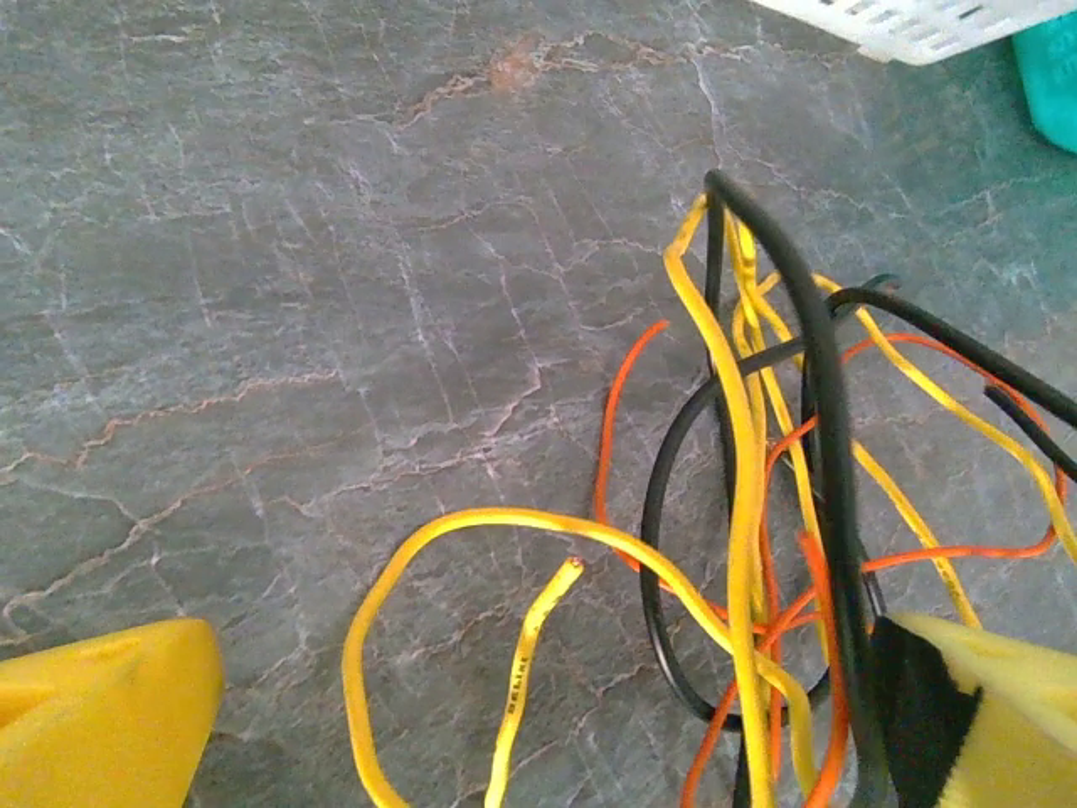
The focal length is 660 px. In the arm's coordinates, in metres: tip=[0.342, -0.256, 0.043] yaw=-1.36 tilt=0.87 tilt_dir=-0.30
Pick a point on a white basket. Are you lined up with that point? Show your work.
White basket: pixel (917, 32)
Spot straight below the gripper: (458, 639)
Offset right in the picture ≈ 0.136 m
Offset up in the picture ≈ 0.173 m
Picture right, in the arm's axes = (cos(yaw), sin(yaw)) = (cos(-1.36), sin(-1.36)) = (0.209, -0.978)
Picture up, in the arm's axes = (-sin(yaw), cos(yaw)) = (0.978, 0.209)
Move = offset right * picture right + offset up * picture up = 0.136 * (0.209, -0.978) + 0.173 * (0.978, 0.209) = (0.198, -0.097) m
Target = tip + move = (0.342, -0.256) + (0.198, -0.097) = (0.540, -0.353) m
Distance to move = sqrt(0.198^2 + (-0.097)^2) = 0.220 m
Lined up (within 0.02 m)? 0.220 >= 0.02, so no
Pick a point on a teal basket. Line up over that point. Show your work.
Teal basket: pixel (1045, 46)
Spot straight below the gripper: (458, 639)
Offset right in the picture ≈ 0.233 m
Offset up in the picture ≈ 0.215 m
Picture right, in the arm's axes = (cos(yaw), sin(yaw)) = (cos(-1.36), sin(-1.36)) = (0.209, -0.978)
Picture up, in the arm's axes = (-sin(yaw), cos(yaw)) = (0.978, 0.209)
Move = offset right * picture right + offset up * picture up = 0.233 * (0.209, -0.978) + 0.215 * (0.978, 0.209) = (0.259, -0.183) m
Target = tip + move = (0.342, -0.256) + (0.259, -0.183) = (0.601, -0.439) m
Distance to move = sqrt(0.259^2 + (-0.183)^2) = 0.317 m
Already lined up (within 0.02 m)? 0.317 >= 0.02, so no
